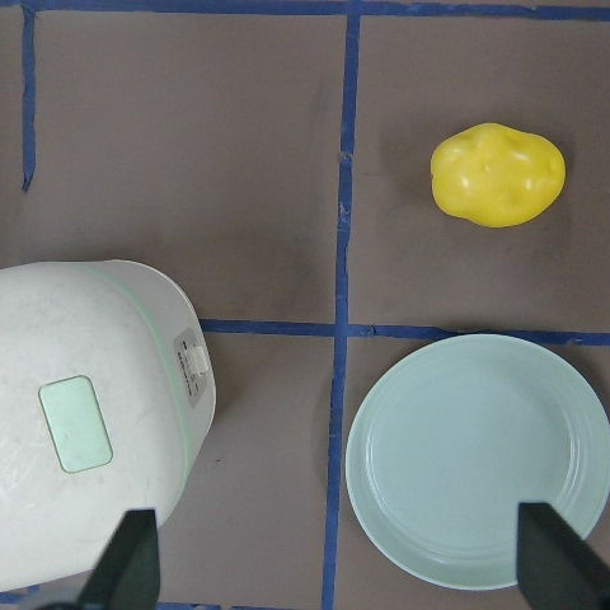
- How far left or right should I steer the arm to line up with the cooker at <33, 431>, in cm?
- left: 13.6 cm
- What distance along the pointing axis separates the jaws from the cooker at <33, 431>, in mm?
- approx. 123 mm
